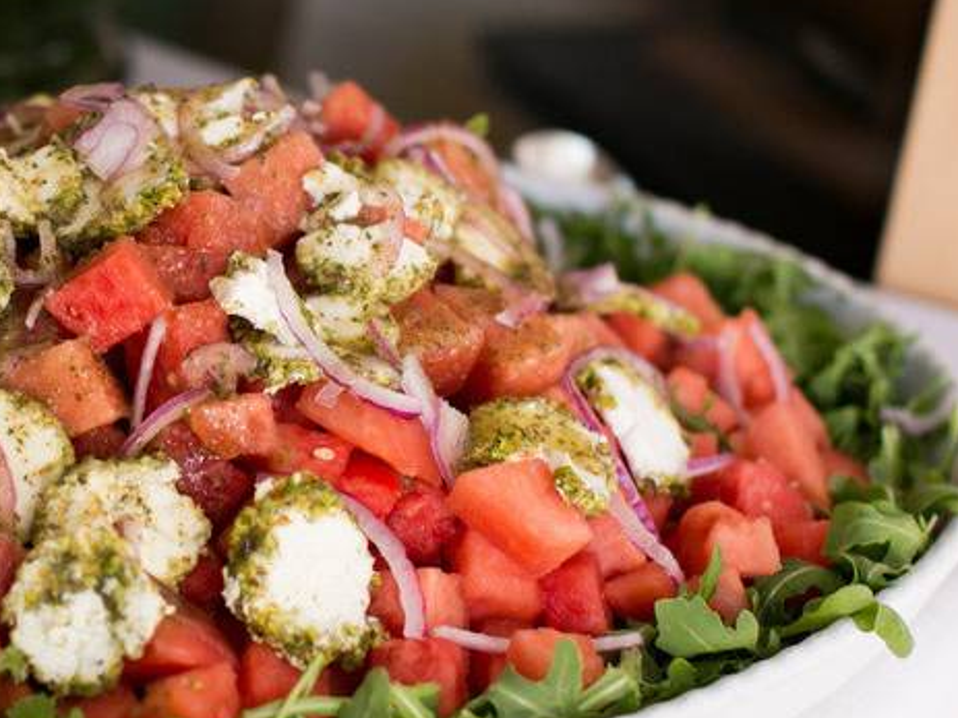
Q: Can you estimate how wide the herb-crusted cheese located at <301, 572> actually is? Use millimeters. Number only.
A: 44
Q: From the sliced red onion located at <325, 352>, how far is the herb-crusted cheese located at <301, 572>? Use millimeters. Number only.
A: 70
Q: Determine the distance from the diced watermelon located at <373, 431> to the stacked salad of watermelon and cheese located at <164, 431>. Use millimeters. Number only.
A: 52
